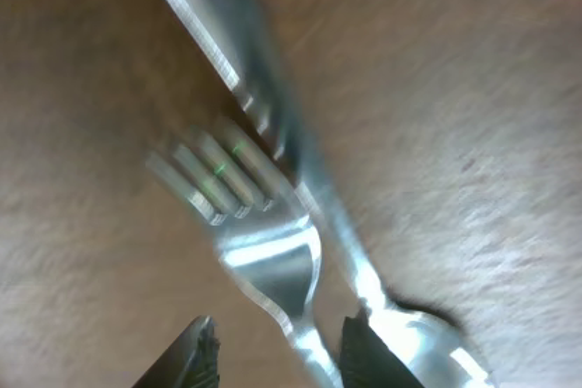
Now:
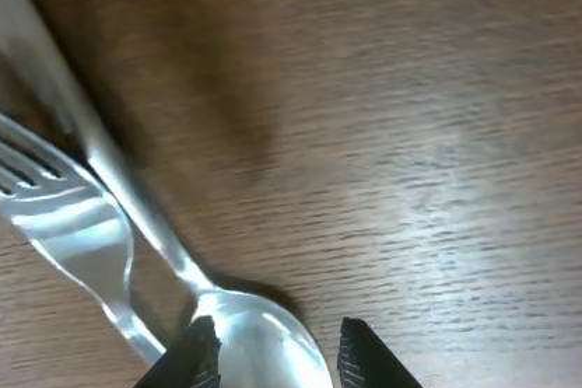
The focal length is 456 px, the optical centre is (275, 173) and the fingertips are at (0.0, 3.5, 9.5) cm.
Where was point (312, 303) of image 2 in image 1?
[478, 326]
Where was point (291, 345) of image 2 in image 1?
[459, 367]
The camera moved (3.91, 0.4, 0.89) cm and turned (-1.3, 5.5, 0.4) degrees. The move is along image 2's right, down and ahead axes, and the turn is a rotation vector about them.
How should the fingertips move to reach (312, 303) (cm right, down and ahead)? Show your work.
Same point in image 1: (478, 326)
Lens distortion: small
Corrected for the turn = (478, 326) rotated by (1.3, -5.5, -0.4) degrees = (427, 308)
Parallax in x = 427 - 312 = 115 px
Pixels from centre = 427 - 275 = 152 px
Depth = (focal length * move right - pixels from centre * move ahead) / parallax = (456 * 3.91 - 152 * 0.89) / 115 = (1782.96 - 135.28) / 115 = 1647.68 / 115 = 14.3 cm
Right of the camera = (x - centre x) * depth / focal length = (312 - 275) * 14.3 / 456 = 1.2 cm
Down from the camera = (y - centre y) * depth / focal length = (303 - 173) * 14.3 / 456 = 4.1 cm
Offset = (right, down, depth) - fingertips = (1.2, 4.1, 14.3) - (0.0, 3.5, 9.5) = (1.2, 0.6, 4.8) cm
Between the fingers? no
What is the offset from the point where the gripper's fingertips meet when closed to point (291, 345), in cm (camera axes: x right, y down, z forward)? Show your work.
Same point in image 1: (459, 367)
Lens distortion: small
Corrected for the turn = (459, 367) rotated by (1.3, -5.5, -0.4) degrees = (410, 348)
Parallax in x = 410 - 291 = 119 px
Pixels from centre = 410 - 275 = 135 px
Depth = (focal length * move right - pixels from centre * move ahead) / parallax = (456 * 3.91 - 135 * 0.89) / 119 = (1782.96 - 120.15) / 119 = 1662.81 / 119 = 14.0 cm
Right of the camera = (x - centre x) * depth / focal length = (291 - 275) * 14.0 / 456 = 0.5 cm
Down from the camera = (y - centre y) * depth / focal length = (345 - 173) * 14.0 / 456 = 5.3 cm
Offset = (right, down, depth) - fingertips = (0.5, 5.3, 14.0) - (0.0, 3.5, 9.5) = (0.5, 1.8, 4.5) cm
Between the fingers? no
